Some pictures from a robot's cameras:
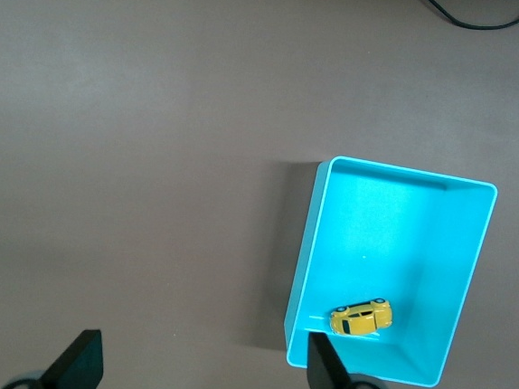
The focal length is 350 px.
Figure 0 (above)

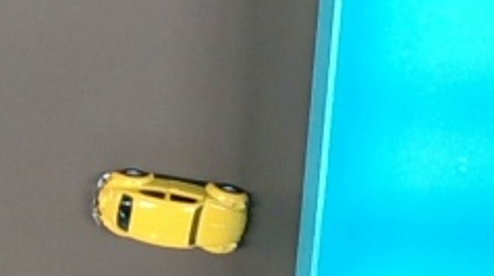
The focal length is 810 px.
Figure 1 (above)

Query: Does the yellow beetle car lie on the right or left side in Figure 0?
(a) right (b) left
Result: (a)
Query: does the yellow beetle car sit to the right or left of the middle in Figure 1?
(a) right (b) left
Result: (b)
